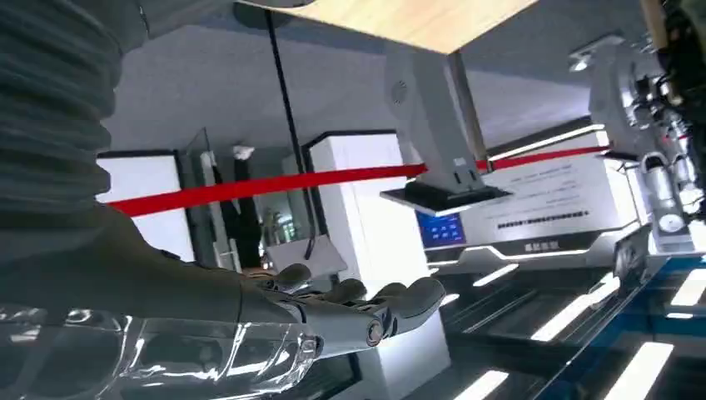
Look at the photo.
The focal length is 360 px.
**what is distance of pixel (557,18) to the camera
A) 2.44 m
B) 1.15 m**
A

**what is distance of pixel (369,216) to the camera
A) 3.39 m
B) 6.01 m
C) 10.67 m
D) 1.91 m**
A

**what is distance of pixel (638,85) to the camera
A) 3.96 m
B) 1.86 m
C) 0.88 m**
B

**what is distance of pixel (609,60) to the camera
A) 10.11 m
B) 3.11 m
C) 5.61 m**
B

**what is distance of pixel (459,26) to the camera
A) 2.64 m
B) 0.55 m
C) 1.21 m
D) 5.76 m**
B

